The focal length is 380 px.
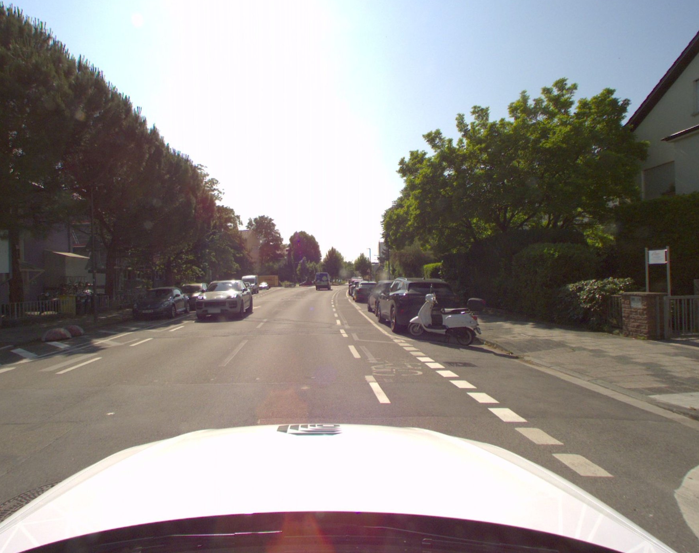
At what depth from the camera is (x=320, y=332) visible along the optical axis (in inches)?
445

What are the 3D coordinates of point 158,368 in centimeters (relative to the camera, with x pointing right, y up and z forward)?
(-347, -163, 655)

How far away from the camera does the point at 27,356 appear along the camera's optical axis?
7945 millimetres

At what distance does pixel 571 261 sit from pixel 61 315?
2032cm

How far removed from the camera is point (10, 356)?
8074 millimetres

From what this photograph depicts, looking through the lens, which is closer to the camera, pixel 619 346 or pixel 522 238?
pixel 619 346

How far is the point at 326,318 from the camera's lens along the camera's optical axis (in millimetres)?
15664

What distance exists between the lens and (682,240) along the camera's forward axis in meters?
13.4

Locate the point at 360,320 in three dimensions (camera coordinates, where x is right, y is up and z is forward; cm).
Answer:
(32, -165, 1488)

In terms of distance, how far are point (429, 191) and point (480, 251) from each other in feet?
11.9

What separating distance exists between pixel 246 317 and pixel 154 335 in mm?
5250

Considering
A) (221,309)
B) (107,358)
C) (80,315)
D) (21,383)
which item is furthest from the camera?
(80,315)

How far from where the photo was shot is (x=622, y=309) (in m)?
10.1

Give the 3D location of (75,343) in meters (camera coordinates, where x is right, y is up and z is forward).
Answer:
(-7.70, -1.86, 9.88)

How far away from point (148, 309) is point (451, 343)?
1311cm

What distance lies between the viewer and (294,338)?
1000cm

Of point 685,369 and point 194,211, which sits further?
point 194,211

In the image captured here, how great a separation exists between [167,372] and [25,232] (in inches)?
420

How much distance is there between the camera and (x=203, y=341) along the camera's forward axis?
9.79 meters

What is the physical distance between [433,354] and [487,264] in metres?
9.95

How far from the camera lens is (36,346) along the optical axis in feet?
31.1

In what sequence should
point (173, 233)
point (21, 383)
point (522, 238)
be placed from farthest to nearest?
point (173, 233) → point (522, 238) → point (21, 383)

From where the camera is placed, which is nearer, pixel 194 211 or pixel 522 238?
pixel 522 238
